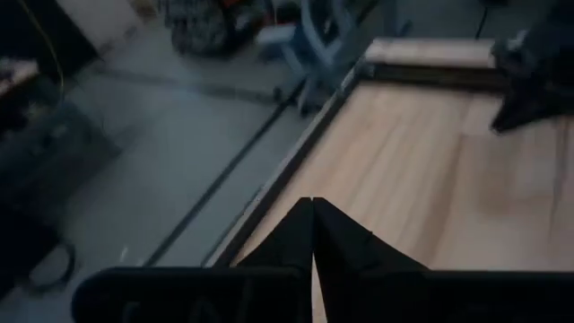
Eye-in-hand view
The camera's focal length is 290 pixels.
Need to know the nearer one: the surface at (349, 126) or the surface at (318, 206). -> surface at (318, 206)
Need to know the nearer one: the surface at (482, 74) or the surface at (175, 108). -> surface at (482, 74)
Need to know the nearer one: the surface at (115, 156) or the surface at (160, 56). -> surface at (115, 156)
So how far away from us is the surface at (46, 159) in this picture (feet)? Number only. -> 8.0
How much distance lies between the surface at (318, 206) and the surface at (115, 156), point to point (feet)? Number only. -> 9.4
